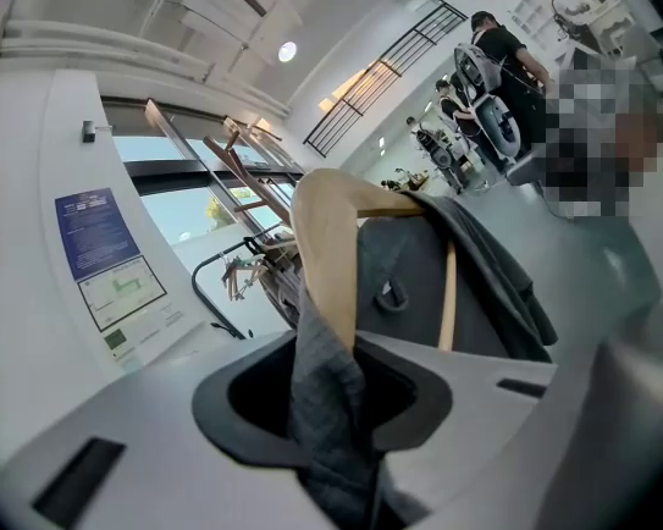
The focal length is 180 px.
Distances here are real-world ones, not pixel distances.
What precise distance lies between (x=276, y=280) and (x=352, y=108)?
524.4cm

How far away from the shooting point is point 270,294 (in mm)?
1205

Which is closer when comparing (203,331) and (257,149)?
(203,331)

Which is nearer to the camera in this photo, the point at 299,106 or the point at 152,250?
the point at 152,250

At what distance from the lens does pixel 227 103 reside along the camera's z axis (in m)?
2.532

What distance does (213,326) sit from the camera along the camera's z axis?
67.0cm

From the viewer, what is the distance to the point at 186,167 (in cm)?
126.7

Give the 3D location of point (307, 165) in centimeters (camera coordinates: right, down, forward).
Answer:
(-56.3, -236.3, 396.7)

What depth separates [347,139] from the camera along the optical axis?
14.405 feet

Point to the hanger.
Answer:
(326, 241)

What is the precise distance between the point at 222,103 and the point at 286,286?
395.7 cm

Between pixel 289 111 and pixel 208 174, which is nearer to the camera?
pixel 208 174

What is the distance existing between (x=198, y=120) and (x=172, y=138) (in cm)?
144.0

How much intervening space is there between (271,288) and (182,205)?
3.480 feet

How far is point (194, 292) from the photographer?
678 mm

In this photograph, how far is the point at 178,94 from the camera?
5.258 feet

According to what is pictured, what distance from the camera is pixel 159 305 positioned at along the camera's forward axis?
532mm

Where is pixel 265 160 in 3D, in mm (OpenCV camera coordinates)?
(-1205, -1913, 2934)
